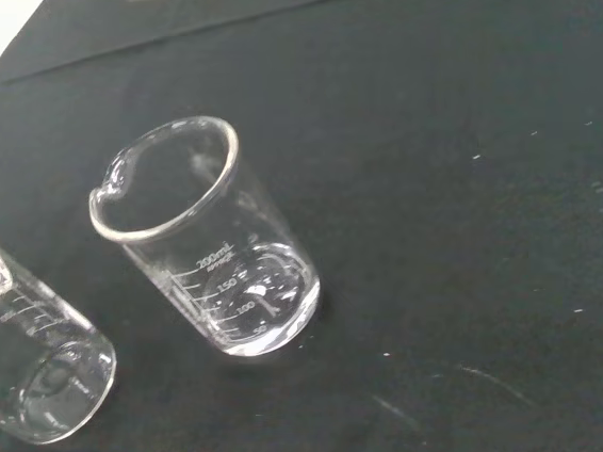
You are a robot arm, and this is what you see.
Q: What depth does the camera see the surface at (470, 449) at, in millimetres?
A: Looking through the camera, the surface at (470, 449) is about 240 mm away.
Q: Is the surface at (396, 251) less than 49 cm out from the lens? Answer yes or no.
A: yes
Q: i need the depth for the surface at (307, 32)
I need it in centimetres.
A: From where the picture was taken, the surface at (307, 32) is about 47.2 cm away.
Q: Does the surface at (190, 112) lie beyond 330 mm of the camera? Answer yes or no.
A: yes
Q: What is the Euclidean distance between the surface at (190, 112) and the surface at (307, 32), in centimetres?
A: The Euclidean distance from the surface at (190, 112) to the surface at (307, 32) measures 10.3 cm.
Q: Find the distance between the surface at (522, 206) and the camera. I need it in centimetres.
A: Seen from the camera, the surface at (522, 206) lies at a depth of 30.1 cm.
